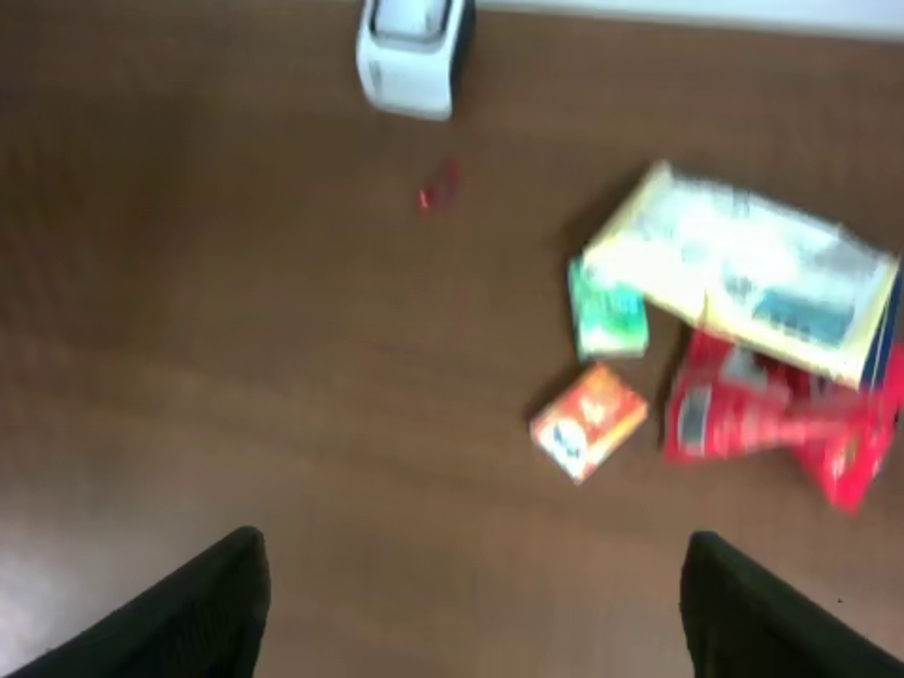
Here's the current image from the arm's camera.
Operator: Can the hand, opened 0.1 meters, get around the orange box located at (x=592, y=417)?
Robot: Yes.
Operator: Work out how long the orange box located at (x=592, y=417) is. I need it in m.
Robot: 0.076 meters.
Operator: Tell me the distance from the viewpoint to the orange box located at (x=592, y=417). I need it in m.
Robot: 0.452 meters.
